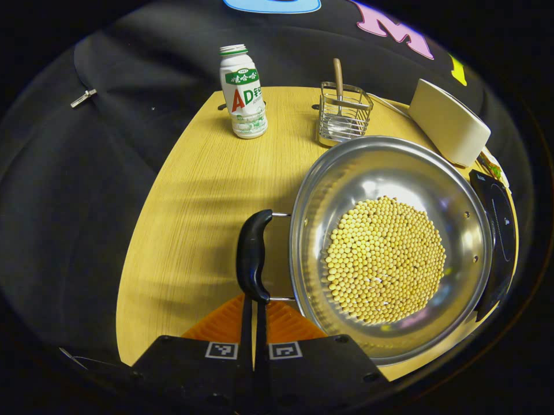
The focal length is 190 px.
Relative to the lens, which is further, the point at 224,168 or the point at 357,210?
the point at 224,168

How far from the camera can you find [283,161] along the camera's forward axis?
10.49 inches

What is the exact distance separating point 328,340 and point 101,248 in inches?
24.20

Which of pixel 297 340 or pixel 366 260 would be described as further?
pixel 366 260

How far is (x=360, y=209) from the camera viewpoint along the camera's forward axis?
0.689 ft

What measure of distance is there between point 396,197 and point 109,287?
2.421 feet

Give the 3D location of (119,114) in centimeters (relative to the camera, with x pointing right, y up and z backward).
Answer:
(-51.0, 37.0, -37.0)

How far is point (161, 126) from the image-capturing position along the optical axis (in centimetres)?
52.9

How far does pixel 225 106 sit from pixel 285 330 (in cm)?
46.8

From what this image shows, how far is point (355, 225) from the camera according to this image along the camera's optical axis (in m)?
0.20

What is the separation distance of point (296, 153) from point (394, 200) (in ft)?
0.55

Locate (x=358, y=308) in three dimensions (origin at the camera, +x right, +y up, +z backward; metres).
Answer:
(0.088, -0.115, -0.151)

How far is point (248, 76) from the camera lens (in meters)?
0.19

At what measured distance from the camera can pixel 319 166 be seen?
6.49 inches

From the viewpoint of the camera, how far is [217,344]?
57mm

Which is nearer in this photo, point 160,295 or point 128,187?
point 160,295

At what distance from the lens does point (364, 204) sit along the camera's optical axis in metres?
0.21

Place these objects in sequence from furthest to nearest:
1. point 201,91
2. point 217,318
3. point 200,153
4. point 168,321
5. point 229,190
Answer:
point 201,91 > point 200,153 > point 229,190 > point 168,321 > point 217,318

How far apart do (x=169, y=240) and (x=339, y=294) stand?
8.10 inches

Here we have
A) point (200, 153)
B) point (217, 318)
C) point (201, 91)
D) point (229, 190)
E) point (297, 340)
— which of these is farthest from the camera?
point (201, 91)

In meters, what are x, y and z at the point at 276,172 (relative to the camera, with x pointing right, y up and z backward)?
(0.000, 0.057, -0.255)

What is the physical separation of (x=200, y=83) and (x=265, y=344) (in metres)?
0.67

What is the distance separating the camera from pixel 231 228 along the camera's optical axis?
207mm
